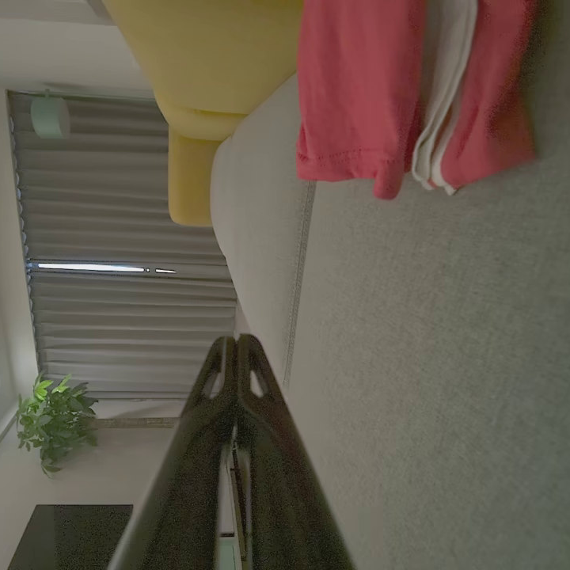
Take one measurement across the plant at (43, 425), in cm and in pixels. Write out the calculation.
Actual size ≈ 72.8 cm
Edge pixels: (20, 442), (87, 396)
Size in pixels = √((87 - 20)² + (442 - 396)²) = 81 px
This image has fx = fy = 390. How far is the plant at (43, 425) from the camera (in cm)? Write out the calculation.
Distance = focal length × actual size / size in pixels = 390 × 72.8 / 81 = 350.5 cm
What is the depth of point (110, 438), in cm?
368.0
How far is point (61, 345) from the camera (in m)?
4.035
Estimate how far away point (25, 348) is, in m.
3.978
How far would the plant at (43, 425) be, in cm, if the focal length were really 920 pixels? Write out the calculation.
Distance = focal length × actual size / size in pixels = 920 × 72.8 / 81 = 826.9 cm
